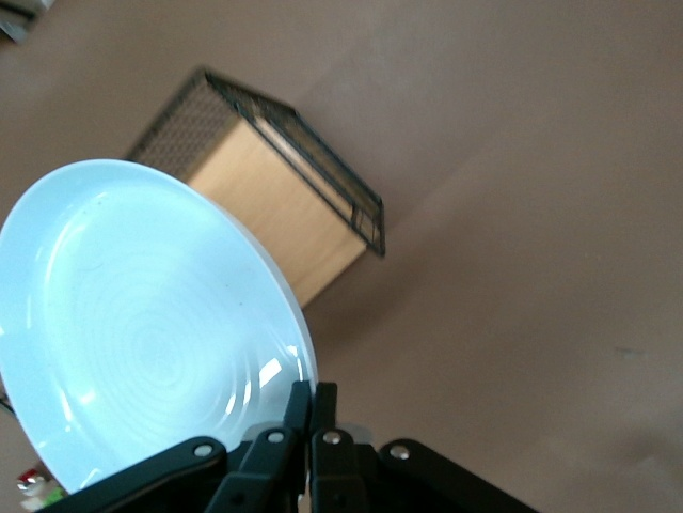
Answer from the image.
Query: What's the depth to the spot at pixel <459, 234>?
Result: Approx. 20 inches.
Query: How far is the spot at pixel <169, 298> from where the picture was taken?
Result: Approx. 7 inches.
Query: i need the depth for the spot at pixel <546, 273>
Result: Approx. 20 inches.
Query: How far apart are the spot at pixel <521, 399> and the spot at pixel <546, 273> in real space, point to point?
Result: Approx. 7 inches.
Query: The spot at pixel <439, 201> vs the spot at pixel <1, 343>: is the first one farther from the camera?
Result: Yes.
